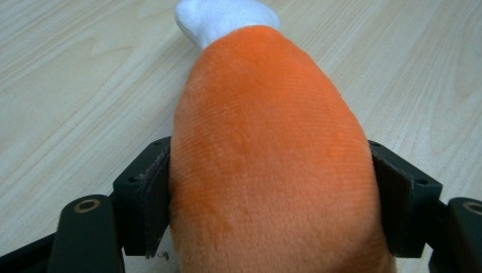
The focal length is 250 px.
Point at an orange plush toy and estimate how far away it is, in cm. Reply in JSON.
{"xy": [275, 203], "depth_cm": 5.6}
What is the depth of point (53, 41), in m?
0.141
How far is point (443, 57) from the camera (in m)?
0.153
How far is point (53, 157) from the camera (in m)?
0.118
